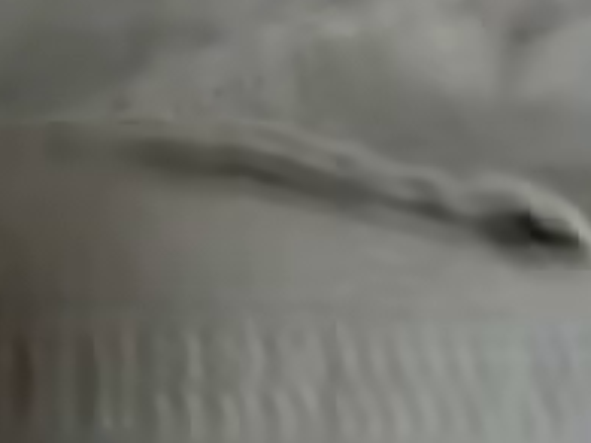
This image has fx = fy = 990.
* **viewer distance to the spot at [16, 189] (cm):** 14.5
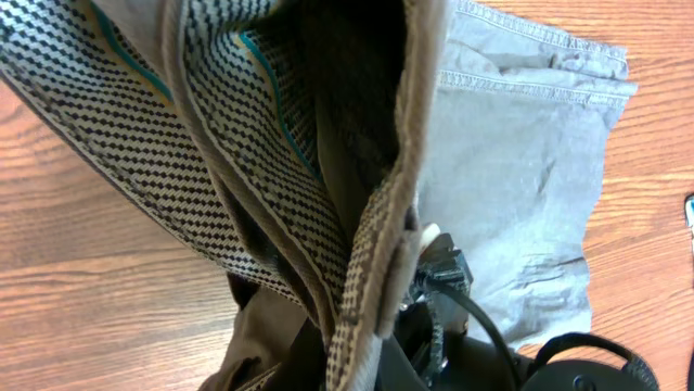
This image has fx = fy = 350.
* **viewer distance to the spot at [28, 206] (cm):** 23.3
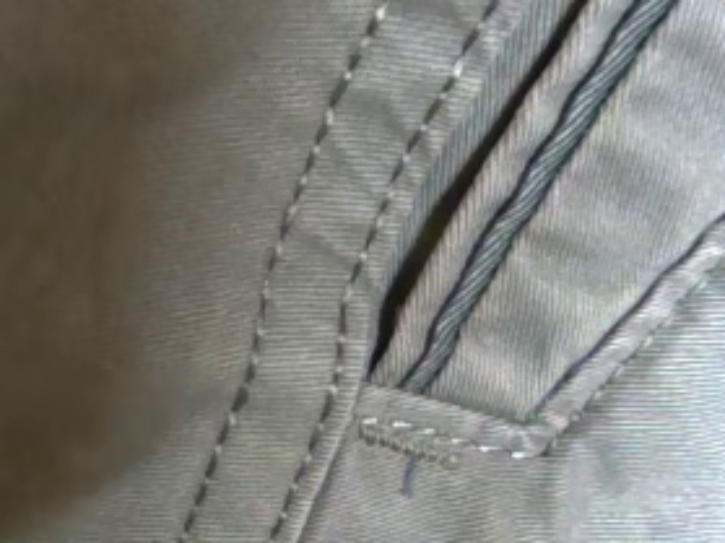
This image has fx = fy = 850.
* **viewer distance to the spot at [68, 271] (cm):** 8.0
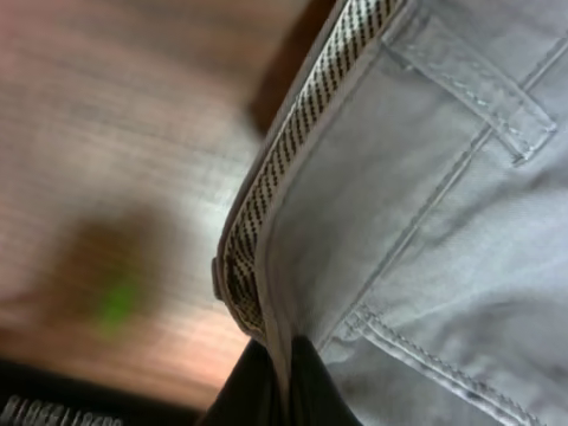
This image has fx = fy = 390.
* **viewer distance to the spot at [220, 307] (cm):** 15.7
